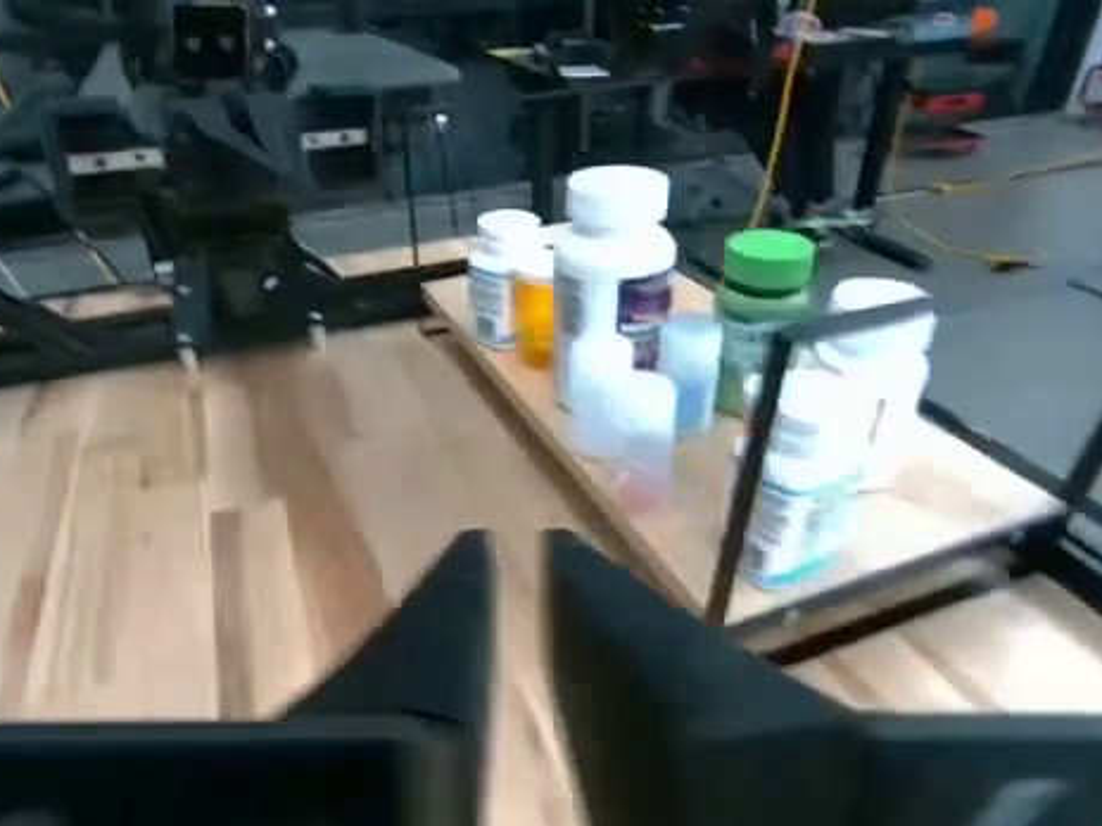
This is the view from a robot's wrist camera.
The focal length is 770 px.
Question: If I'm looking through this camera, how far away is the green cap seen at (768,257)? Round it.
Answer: About 38 cm.

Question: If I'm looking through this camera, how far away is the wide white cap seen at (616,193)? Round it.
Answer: About 38 cm.

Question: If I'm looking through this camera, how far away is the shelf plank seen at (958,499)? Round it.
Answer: About 36 cm.

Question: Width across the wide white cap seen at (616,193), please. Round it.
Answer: Around 5 cm, I'd say.

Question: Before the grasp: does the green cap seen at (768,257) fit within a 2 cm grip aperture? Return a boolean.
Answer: False

